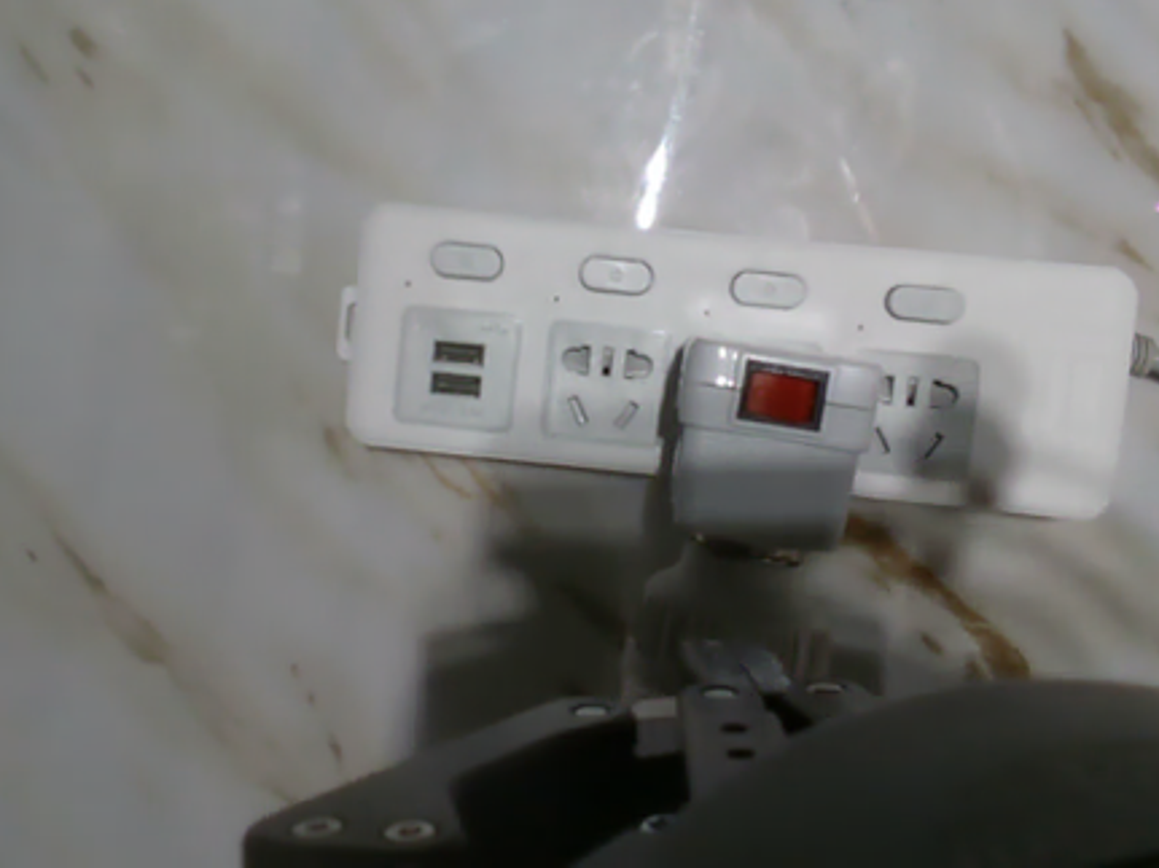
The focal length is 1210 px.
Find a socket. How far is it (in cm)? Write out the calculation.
Pixel: (606, 358)
Edges: (599, 439), (611, 326)
Apparent size = √((611 − 599)² + (439 − 326)²) = 114 px
Actual size ≈ 3.1 cm
Depth = focal length × actual size ÷ apparent size = 1210 × 3.1 ÷ 114 = 32.9 cm
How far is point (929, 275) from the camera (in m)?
0.330
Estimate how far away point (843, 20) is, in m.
0.358
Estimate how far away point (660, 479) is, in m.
0.366
